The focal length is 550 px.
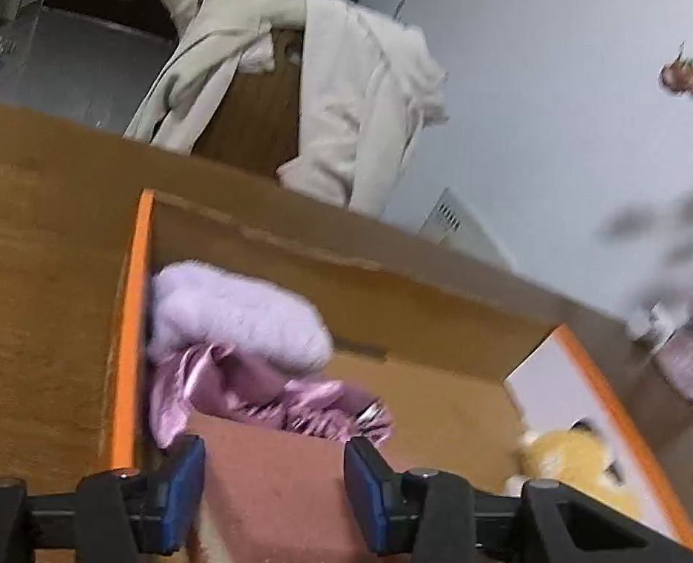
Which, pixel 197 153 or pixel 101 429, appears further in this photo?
pixel 197 153

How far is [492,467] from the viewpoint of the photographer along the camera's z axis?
1.153ft

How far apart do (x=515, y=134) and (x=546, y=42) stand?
0.286 metres

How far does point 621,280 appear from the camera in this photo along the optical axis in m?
1.005

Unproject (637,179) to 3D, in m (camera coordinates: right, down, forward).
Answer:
(0.605, -0.215, 1.020)

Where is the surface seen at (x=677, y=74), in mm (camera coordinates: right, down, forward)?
(508, -315, 688)

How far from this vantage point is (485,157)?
4.938 ft

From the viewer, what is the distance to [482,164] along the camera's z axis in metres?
1.504

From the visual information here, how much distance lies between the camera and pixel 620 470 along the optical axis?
1.090 feet

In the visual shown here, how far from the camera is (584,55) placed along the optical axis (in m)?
1.217

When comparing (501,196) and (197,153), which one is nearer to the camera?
(197,153)

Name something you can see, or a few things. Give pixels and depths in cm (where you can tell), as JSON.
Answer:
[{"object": "lilac fluffy cloth", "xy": [237, 316], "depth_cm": 27.8}, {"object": "pink-and-cream sponge", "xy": [281, 501]}, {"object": "white-and-yellow plush animal", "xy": [577, 456], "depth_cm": 31.8}, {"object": "cream coat", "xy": [310, 89], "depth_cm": 100.4}]

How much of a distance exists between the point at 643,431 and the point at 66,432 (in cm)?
57.1

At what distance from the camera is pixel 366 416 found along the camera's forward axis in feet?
0.876

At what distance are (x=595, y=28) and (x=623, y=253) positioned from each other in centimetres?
61.2

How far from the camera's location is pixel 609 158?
1.099 m

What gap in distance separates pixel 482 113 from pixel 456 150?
14.4 centimetres

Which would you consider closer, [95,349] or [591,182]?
[95,349]
